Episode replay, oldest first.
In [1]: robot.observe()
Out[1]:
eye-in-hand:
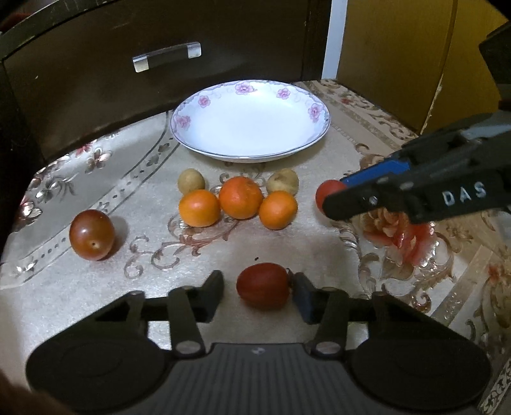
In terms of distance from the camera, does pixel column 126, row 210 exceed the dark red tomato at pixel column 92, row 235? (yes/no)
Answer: Yes.
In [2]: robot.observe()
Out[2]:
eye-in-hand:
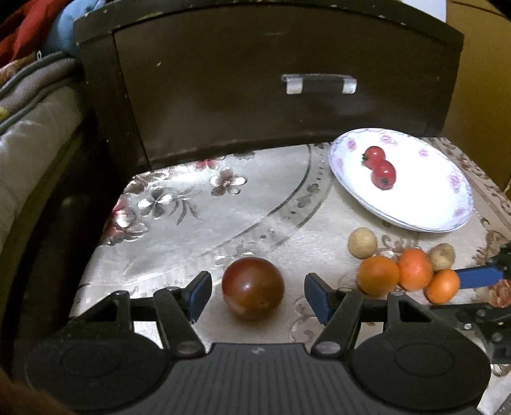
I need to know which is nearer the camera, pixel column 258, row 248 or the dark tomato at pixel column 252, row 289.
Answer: dark tomato at pixel column 252, row 289
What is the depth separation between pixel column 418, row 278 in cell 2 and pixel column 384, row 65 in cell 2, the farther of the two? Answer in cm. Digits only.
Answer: 8.5
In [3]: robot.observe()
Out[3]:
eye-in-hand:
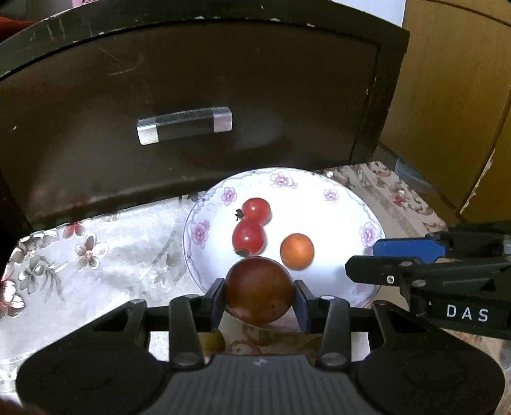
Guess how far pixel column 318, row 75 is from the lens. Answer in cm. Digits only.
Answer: 24.2
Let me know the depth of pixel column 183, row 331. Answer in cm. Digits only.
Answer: 7.2
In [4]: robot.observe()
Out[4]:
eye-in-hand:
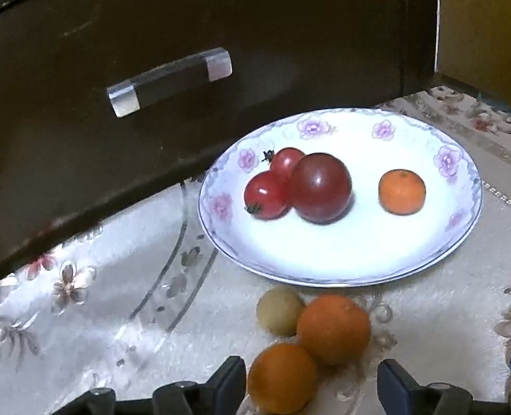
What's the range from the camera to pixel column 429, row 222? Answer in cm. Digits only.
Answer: 22.7
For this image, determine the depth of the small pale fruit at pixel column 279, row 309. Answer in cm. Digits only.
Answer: 18.5
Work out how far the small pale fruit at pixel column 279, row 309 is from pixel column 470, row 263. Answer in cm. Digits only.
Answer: 12.1
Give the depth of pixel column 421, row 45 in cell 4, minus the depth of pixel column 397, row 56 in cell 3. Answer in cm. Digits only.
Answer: 10.8
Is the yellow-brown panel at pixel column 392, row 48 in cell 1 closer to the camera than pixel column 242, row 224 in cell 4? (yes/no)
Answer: No.
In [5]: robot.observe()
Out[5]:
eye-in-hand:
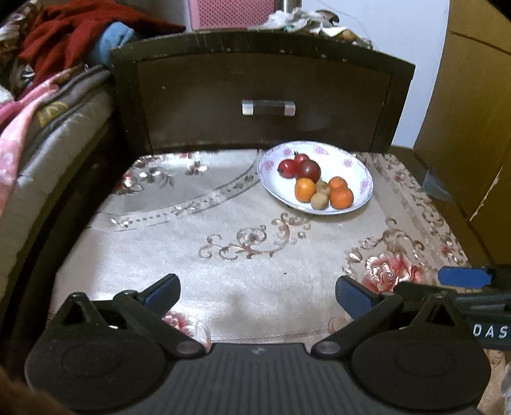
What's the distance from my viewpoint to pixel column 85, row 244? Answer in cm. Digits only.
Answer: 25.7
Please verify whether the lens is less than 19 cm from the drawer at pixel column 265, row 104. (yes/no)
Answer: No.
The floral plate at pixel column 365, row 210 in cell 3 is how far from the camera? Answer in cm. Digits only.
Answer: 23.6
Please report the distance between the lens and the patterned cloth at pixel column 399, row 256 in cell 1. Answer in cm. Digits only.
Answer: 17.7
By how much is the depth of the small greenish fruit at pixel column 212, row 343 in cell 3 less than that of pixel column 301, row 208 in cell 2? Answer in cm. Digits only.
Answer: 8.1
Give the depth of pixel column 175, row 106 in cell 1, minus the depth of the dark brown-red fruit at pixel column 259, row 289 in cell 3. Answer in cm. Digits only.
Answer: 18.7
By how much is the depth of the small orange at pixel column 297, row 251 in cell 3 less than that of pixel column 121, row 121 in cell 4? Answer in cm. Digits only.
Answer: 7.0
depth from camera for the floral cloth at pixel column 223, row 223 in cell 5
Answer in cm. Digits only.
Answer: 32.2
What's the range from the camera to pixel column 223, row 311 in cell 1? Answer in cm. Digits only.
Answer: 15.4
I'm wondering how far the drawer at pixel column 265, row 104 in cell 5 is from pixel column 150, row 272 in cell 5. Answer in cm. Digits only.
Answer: 30.9
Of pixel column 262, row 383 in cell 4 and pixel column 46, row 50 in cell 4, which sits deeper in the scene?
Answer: pixel column 46, row 50 in cell 4
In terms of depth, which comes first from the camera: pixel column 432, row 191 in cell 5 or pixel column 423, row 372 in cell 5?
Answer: pixel column 423, row 372 in cell 5
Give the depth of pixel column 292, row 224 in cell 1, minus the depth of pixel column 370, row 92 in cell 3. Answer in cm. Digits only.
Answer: -7.3
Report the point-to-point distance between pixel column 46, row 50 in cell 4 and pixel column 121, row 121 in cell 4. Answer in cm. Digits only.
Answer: 8.3
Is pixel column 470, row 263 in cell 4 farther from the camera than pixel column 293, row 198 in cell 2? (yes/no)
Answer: No.
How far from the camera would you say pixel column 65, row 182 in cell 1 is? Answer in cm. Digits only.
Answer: 22.7
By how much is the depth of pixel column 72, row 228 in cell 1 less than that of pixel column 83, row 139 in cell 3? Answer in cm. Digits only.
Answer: 4.9
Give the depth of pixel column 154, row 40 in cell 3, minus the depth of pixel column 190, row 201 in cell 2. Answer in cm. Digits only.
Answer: -8.0
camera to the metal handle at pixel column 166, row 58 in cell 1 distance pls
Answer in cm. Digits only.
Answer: 23.3
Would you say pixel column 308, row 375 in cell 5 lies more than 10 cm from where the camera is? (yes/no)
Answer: No.
